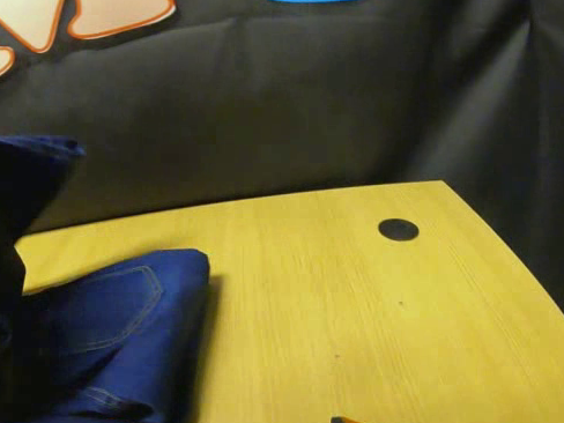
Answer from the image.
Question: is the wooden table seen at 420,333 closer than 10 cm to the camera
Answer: No

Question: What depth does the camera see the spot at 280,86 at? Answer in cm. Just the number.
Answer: 50.2

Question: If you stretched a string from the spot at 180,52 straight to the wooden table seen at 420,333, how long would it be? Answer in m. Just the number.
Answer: 0.487

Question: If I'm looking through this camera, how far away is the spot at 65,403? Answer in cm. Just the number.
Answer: 23.4

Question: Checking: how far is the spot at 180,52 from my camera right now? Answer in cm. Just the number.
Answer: 45.7

